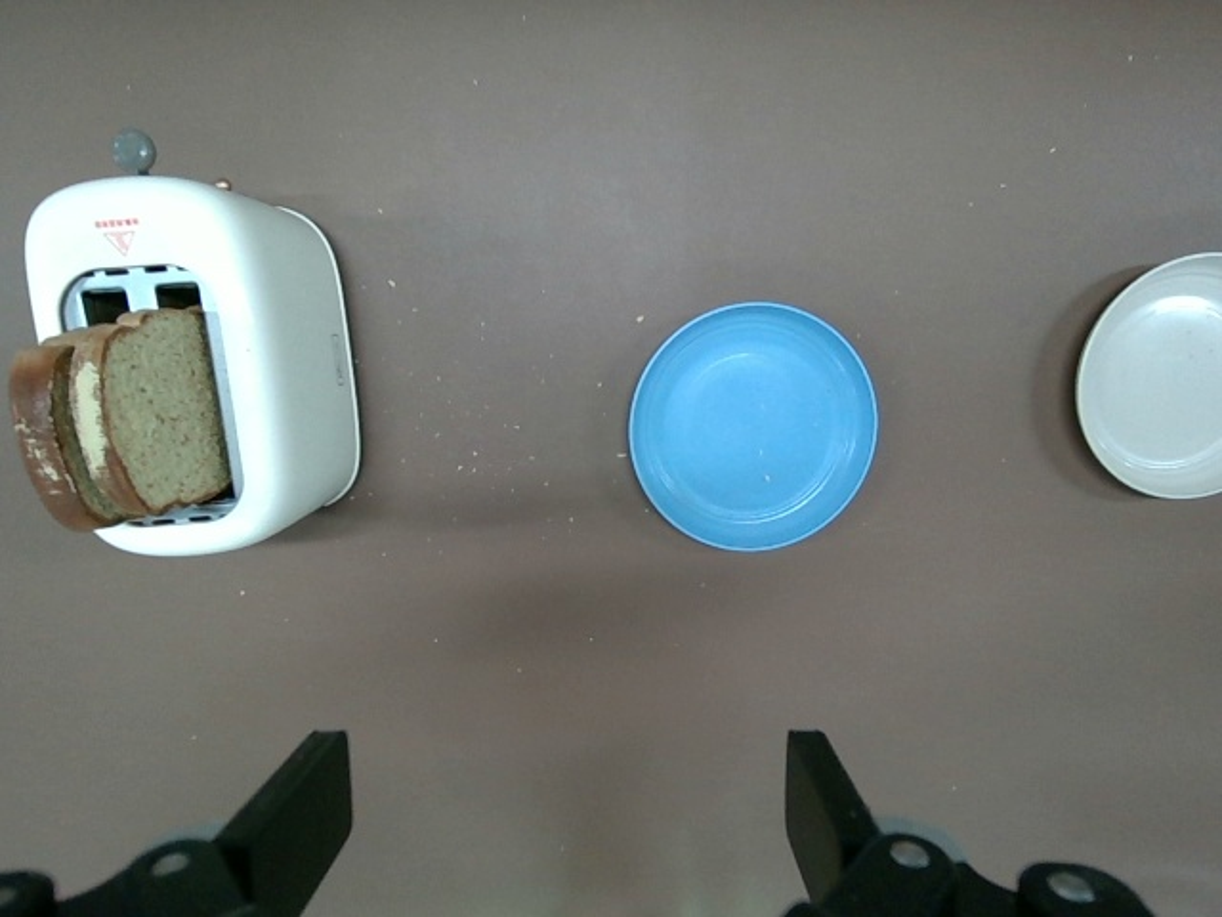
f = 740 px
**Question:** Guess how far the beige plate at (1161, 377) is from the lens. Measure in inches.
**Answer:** The beige plate at (1161, 377) sits about 23.8 in away.

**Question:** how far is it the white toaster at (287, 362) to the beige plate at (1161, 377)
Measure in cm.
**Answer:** 67.0 cm or so.

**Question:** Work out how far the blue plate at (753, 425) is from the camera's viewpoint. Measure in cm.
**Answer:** 60.3 cm from the camera.

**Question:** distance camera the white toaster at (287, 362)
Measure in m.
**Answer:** 0.458 m.

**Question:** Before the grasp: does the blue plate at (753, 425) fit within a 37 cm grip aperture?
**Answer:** yes

